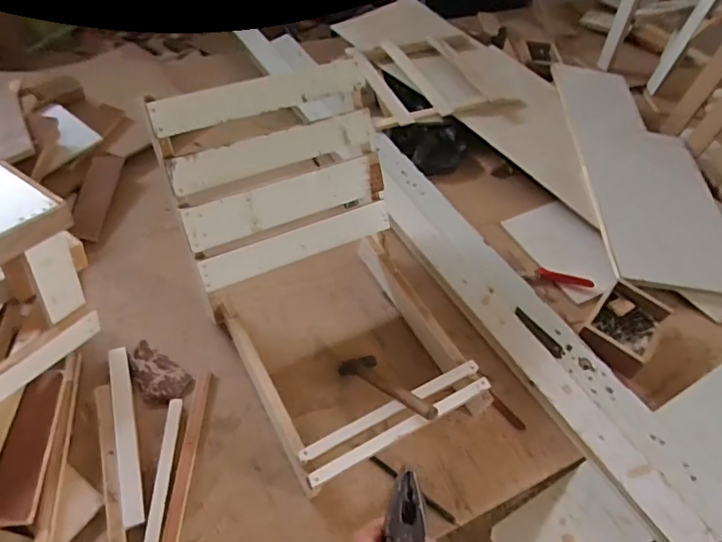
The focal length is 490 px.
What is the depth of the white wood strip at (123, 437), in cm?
67.2
